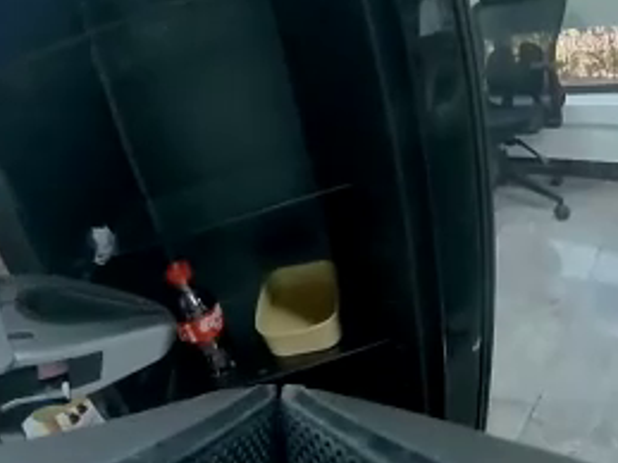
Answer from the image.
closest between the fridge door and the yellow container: The fridge door.
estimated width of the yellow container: 115mm.
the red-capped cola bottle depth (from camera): 410mm.
